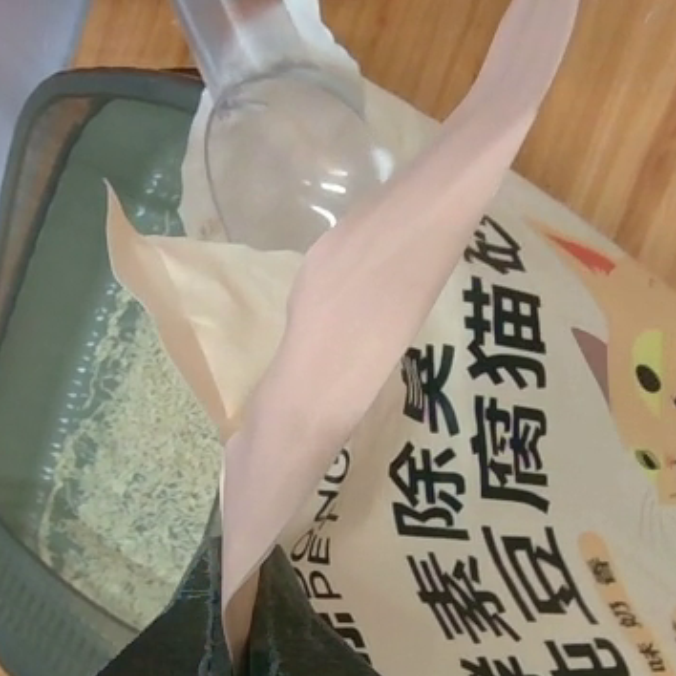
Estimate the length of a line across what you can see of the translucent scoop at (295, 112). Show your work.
Real size ≈ 3.8 cm
Edge pixels: (209, 130), (360, 100)
Apparent size = √((360 − 209)² + (130 − 100)²) = 154 px
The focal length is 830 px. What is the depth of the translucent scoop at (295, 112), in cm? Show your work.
Depth = focal length × real size / apparent size = 830 × 3.8 / 154 = 20.5 cm
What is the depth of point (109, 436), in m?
0.545
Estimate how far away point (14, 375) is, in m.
0.534
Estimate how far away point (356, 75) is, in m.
0.203
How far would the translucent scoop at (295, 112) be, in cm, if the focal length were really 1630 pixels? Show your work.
Depth = focal length × real size / apparent size = 1630 × 3.8 / 154 = 40.2 cm
